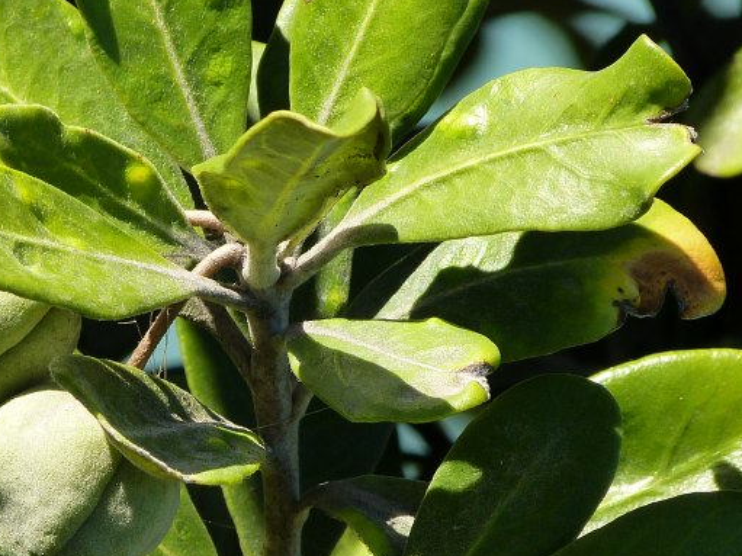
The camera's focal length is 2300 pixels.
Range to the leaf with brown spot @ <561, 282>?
About 28.0 centimeters from the camera.
